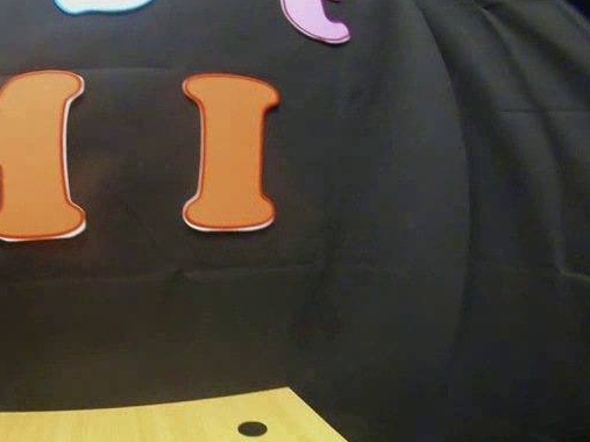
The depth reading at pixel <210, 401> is 63.9 cm.
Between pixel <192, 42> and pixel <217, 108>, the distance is 15.1 cm.
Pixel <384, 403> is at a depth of 72.8 cm.
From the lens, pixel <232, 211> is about 62.9 cm away.
